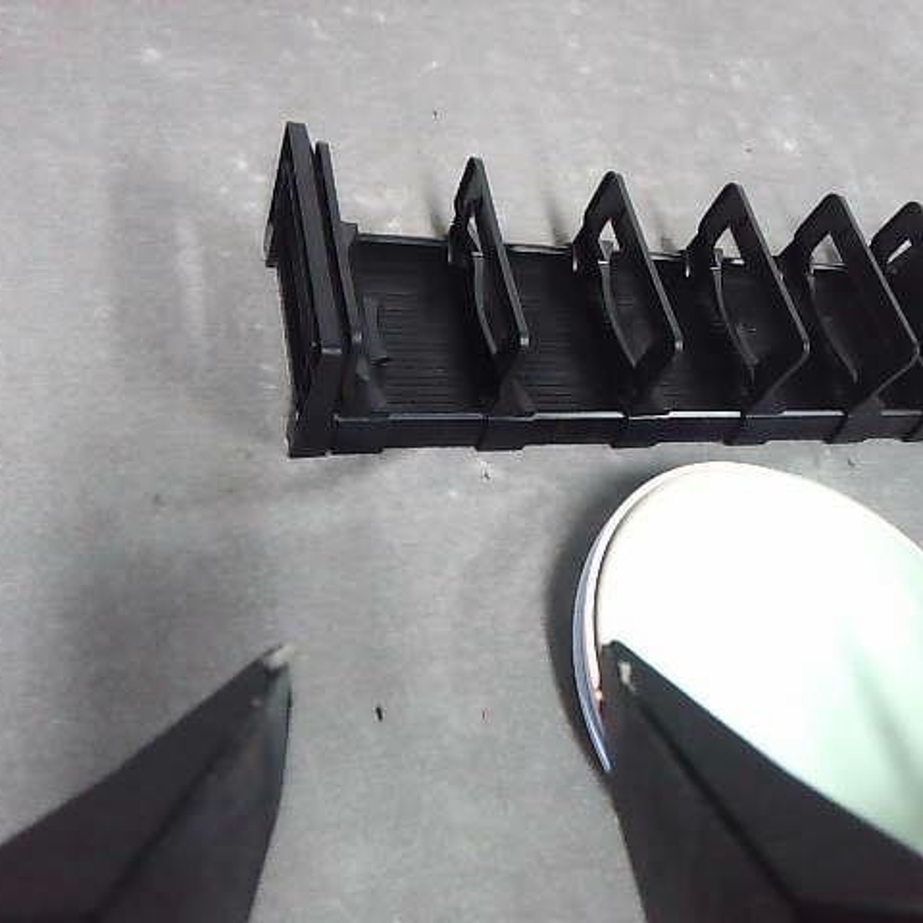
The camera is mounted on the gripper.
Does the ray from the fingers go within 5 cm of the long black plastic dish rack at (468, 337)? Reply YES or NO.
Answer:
YES.
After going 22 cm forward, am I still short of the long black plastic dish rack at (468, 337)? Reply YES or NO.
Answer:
YES.
